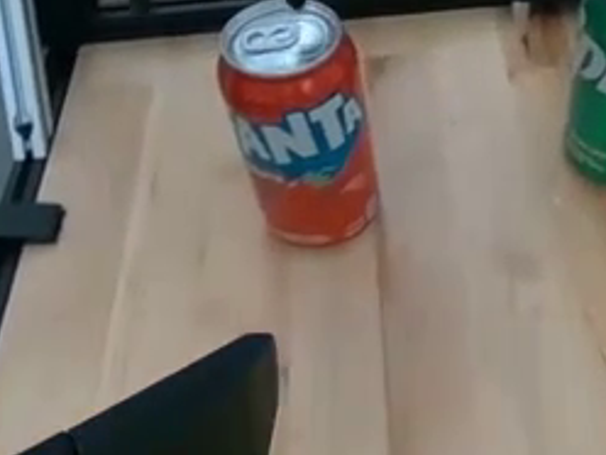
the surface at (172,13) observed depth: 22.5 in
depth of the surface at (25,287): 18.1 in
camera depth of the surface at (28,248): 18.7 in
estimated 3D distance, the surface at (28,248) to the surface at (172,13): 7.7 in
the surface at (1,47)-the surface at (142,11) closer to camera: the surface at (142,11)
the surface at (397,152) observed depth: 18.7 in
